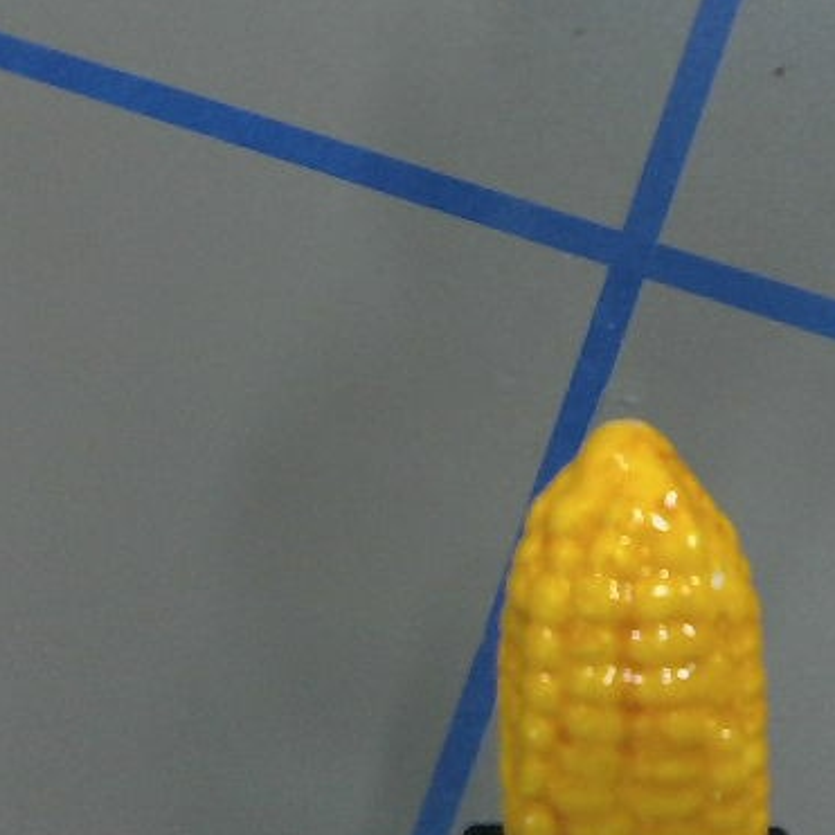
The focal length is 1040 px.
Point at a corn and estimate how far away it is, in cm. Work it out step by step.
Position in the image: (631, 647)
Opposite edges: (503, 640), (759, 640)
Size in the image = 759 - 503 = 256 px
Actual size ≈ 3.4 cm
Distance from the camera = focal length × actual size / size in the image = 1040 × 3.4 / 256 = 13.8 cm
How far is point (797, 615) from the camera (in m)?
0.287
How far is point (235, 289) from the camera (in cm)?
29.9
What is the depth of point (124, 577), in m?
0.305
